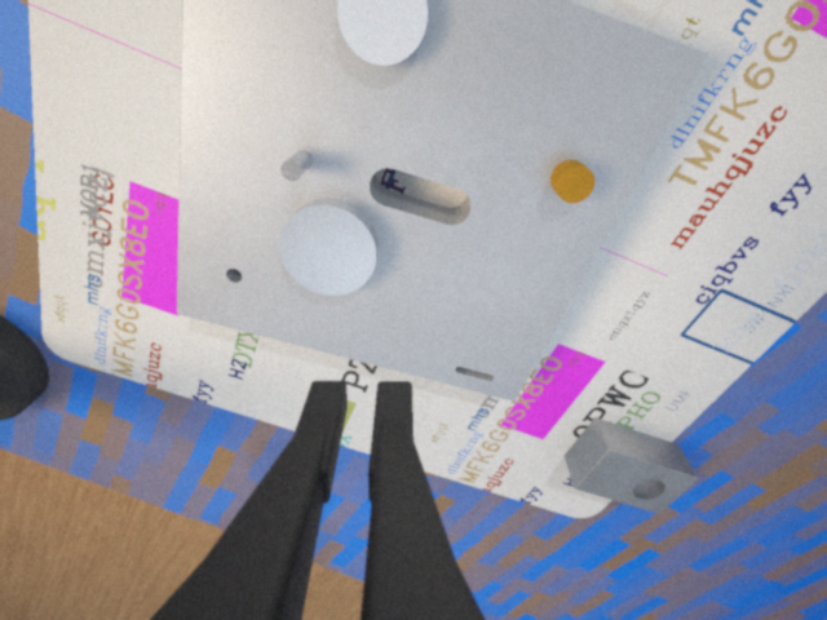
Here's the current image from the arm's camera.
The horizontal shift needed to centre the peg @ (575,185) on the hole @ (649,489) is 8.9 in.
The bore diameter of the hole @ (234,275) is 0.3 in.
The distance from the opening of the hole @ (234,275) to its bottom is 0.4 in.
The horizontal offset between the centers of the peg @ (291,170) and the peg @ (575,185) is 4.7 in.
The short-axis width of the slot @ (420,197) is 0.7 in.
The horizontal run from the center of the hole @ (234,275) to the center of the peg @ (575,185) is 6.8 in.
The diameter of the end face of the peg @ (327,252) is 1.8 in.
